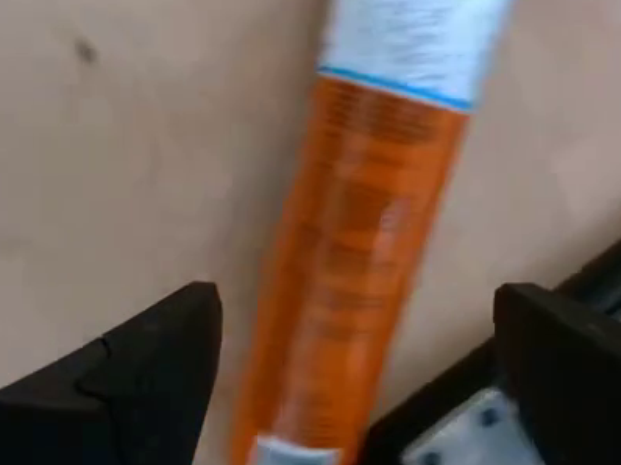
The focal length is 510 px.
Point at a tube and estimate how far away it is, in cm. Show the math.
Position in the image: (372, 220)
Edges: (295, 179), (432, 222)
Size in pixels = √((432 - 295)² + (222 - 179)²) = 144 px
Actual size ≈ 4.4 cm
Depth = focal length · actual size / size in pixels = 510 · 4.4 / 144 = 15.6 cm
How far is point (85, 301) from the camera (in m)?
0.183
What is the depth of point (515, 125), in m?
0.215
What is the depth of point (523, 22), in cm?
19.9
